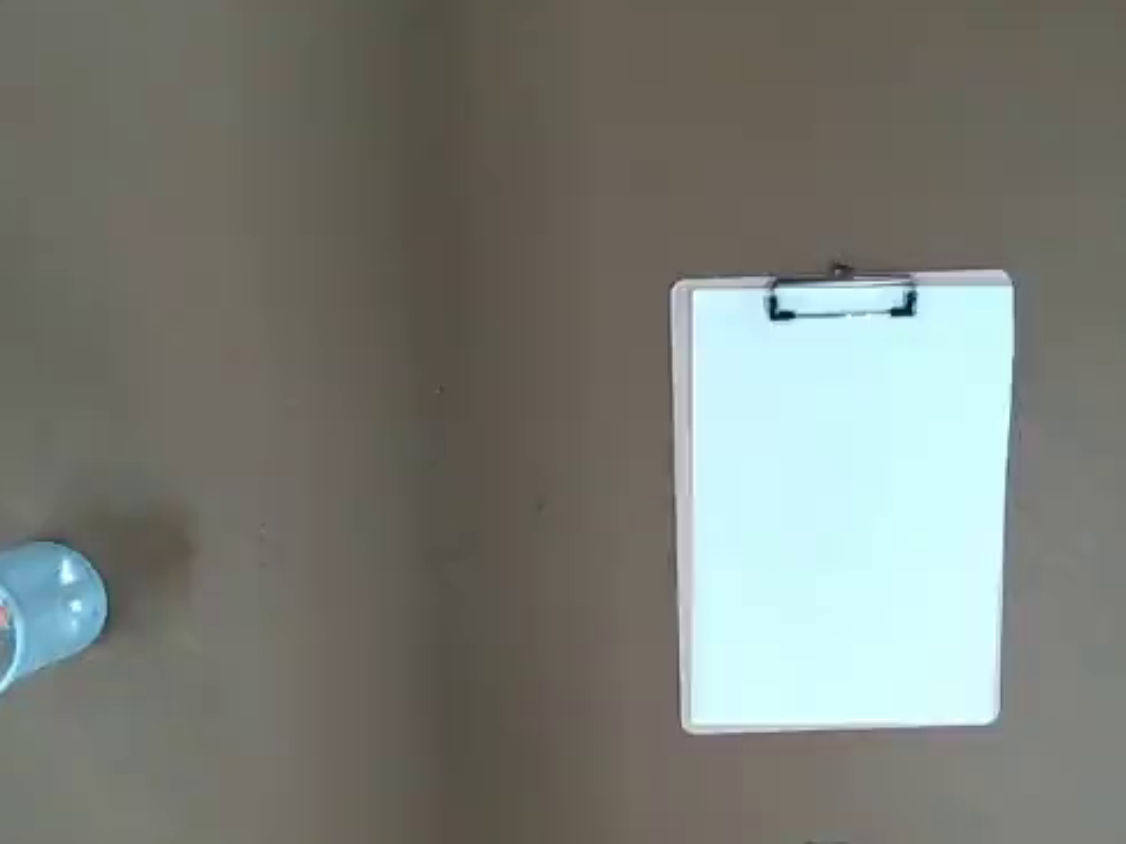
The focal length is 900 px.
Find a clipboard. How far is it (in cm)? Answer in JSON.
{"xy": [838, 394], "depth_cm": 59.7}
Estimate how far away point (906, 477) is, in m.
0.60
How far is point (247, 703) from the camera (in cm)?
63.4
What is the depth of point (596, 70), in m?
0.57
